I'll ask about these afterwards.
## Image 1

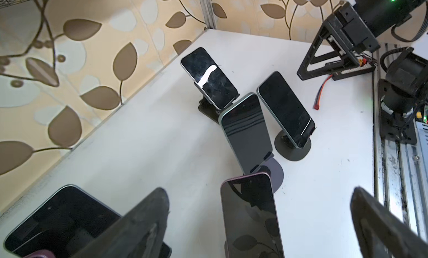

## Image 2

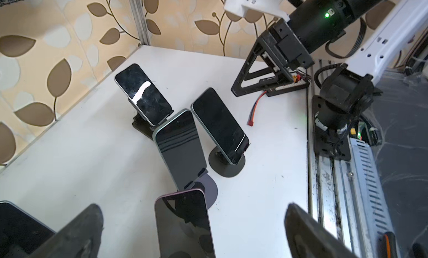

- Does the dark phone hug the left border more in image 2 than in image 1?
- yes
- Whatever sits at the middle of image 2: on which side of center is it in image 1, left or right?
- right
